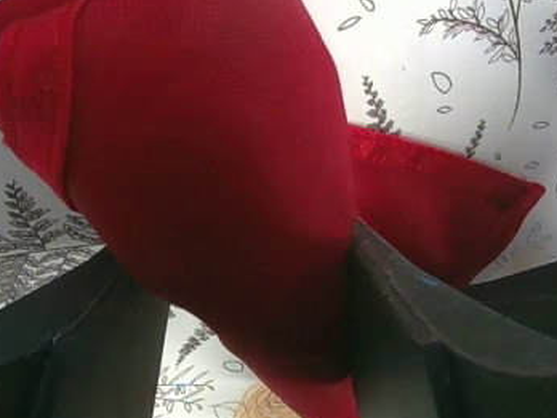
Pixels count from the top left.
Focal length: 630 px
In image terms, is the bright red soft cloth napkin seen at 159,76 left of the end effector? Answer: Yes
